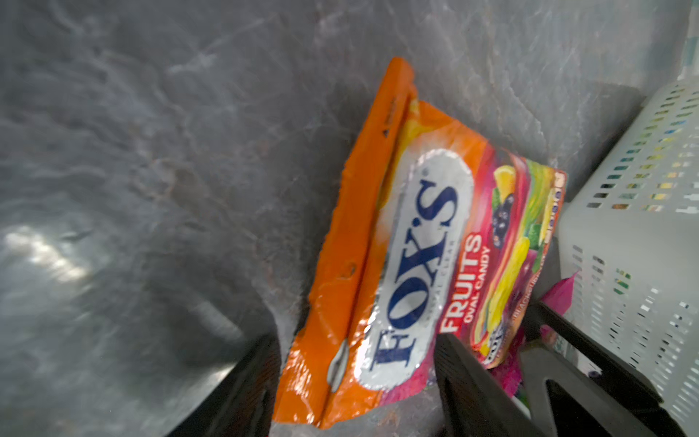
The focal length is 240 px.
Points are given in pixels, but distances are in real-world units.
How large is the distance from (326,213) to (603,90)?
0.238 metres

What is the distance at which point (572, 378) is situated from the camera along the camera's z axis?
0.397 feet

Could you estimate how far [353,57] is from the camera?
0.086 m

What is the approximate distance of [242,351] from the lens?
0.092m

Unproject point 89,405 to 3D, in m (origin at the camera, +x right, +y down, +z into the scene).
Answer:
(-0.078, 0.054, 0.072)

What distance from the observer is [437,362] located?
0.300 feet

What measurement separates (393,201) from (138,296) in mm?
82

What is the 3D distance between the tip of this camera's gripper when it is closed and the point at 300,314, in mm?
25

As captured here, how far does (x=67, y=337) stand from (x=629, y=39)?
35.2 cm

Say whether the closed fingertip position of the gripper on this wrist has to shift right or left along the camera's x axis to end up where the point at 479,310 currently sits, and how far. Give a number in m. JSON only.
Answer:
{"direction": "right", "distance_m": 0.064}

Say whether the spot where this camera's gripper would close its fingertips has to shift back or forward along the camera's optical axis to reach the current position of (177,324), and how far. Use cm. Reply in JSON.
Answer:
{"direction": "back", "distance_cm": 1.7}

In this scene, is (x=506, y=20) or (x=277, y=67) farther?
(x=506, y=20)

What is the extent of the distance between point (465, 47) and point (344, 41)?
6.1 cm

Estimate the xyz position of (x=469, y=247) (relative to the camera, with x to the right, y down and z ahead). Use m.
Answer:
(0.050, 0.014, 0.106)

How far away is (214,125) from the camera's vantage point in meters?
0.071

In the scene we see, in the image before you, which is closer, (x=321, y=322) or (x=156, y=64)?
(x=156, y=64)

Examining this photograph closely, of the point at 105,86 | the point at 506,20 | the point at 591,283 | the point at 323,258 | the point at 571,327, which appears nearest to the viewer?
the point at 105,86

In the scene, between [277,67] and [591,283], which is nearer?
[277,67]

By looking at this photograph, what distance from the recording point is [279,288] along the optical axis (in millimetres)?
93

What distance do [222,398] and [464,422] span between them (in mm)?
72

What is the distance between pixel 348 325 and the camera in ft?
0.287

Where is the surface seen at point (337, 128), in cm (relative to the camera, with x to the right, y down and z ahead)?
(-0.6, -2.9, 9.0)

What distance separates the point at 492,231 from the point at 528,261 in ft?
0.183

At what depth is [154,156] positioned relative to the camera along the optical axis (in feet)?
0.215

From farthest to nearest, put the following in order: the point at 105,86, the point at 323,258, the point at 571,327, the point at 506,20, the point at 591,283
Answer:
1. the point at 591,283
2. the point at 571,327
3. the point at 506,20
4. the point at 323,258
5. the point at 105,86

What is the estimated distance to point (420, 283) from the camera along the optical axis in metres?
0.095

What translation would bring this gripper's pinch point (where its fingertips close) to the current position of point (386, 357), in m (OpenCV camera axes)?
(0.013, 0.003, 0.001)
